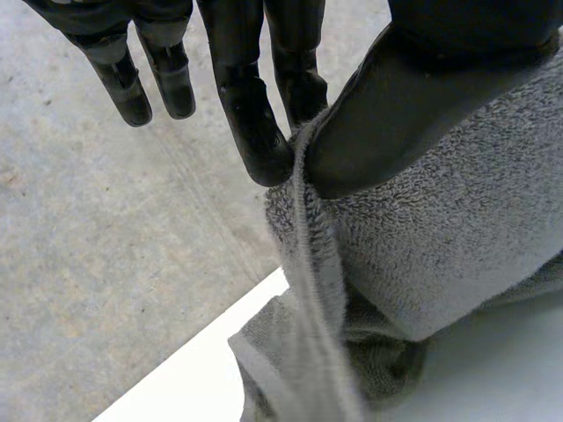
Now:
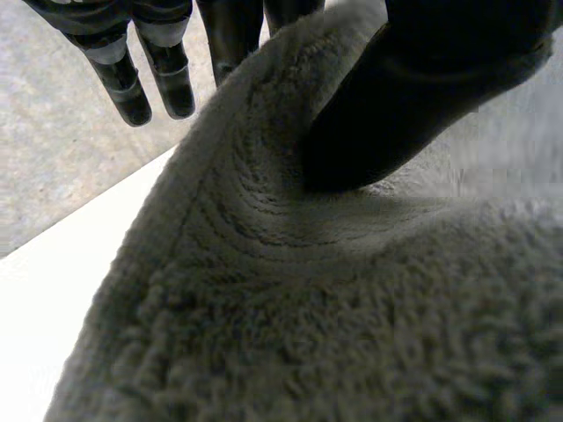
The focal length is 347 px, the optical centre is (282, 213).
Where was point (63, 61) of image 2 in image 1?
[199, 216]
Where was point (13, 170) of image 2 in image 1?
[165, 300]
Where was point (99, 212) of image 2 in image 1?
[222, 335]
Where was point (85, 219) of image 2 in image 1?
[212, 340]
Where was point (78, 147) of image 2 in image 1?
[208, 277]
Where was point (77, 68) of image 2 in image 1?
[208, 219]
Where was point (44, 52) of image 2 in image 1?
[188, 213]
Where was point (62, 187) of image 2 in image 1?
[196, 310]
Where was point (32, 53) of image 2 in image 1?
[180, 215]
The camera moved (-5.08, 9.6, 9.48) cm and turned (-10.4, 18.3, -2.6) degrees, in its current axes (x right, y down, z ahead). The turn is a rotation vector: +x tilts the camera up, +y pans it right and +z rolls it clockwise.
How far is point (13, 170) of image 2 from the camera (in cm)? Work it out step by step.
Match in image 1: (165, 300)
Lens distortion: small
Corrected for the turn = (165, 300) rotated by (10.4, -18.3, 2.6) degrees = (24, 236)
Parallax in y = 236 − 170 = 66 px
Pixels from centre = 236 − 213 = 23 px
Depth = (focal length × move down − pixels from centre × move ahead) ÷ parallax = (347 × 9.6 − 23 × 9.48) ÷ 66 = (3331.2 − 218.04) ÷ 66 = 3113.16 ÷ 66 = 47.2 cm
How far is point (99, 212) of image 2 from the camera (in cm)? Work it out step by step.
Match in image 1: (222, 335)
Lens distortion: small
Corrected for the turn = (222, 335) rotated by (10.4, -18.3, 2.6) degrees = (98, 272)
Parallax in y = 272 − 212 = 60 px
Pixels from centre = 272 − 213 = 59 px
Depth = (focal length × move down − pixels from centre × move ahead) ÷ parallax = (347 × 9.6 − 59 × 9.48) ÷ 60 = (3331.2 − 559.32) ÷ 60 = 2771.88 ÷ 60 = 46.2 cm
